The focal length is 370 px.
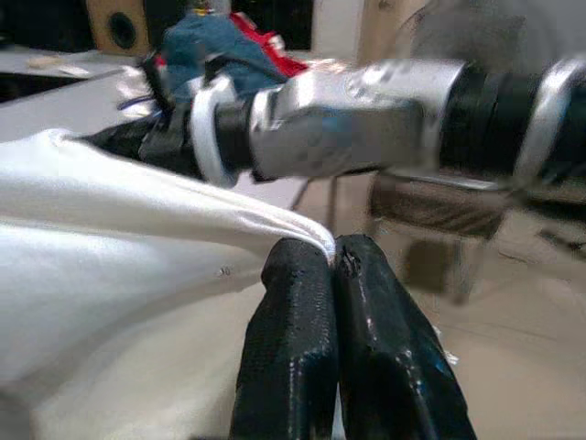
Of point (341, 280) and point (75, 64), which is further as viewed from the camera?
point (75, 64)

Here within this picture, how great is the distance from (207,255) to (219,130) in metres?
0.142

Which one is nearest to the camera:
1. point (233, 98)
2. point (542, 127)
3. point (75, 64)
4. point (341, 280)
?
point (341, 280)

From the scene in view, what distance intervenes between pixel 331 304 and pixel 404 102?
0.530ft

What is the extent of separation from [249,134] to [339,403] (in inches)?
7.33

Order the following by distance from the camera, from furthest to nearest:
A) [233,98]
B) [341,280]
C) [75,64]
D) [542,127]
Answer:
[75,64] > [233,98] > [542,127] > [341,280]

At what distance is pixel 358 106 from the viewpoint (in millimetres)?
204

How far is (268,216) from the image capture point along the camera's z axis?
3.64 inches

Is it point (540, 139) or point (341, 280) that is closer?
point (341, 280)

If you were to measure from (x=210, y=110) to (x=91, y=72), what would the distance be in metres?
0.852

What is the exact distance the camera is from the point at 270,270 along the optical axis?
76 mm

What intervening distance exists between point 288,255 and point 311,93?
0.153 metres

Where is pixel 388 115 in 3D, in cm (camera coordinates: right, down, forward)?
(5.1, -5.7, 20.3)

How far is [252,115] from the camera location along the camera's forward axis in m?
0.226

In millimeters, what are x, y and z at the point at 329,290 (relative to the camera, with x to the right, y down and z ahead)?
(6, 14, 71)

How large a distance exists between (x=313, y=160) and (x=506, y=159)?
0.354 feet

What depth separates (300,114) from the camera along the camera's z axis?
0.690ft

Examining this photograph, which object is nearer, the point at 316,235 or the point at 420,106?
the point at 316,235

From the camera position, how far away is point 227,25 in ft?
2.331

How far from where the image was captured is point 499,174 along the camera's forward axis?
206 mm

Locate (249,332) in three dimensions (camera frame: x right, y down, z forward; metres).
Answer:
(-0.008, 0.020, 0.065)

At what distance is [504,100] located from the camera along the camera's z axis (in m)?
0.186

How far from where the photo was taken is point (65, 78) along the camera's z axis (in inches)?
34.34
